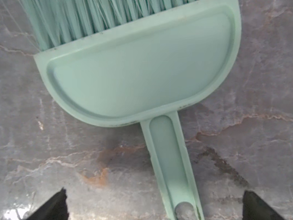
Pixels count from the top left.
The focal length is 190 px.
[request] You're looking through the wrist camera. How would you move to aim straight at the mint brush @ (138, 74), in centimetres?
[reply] left 1 cm, then up 5 cm
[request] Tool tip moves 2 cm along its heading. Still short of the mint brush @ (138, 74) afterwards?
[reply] yes
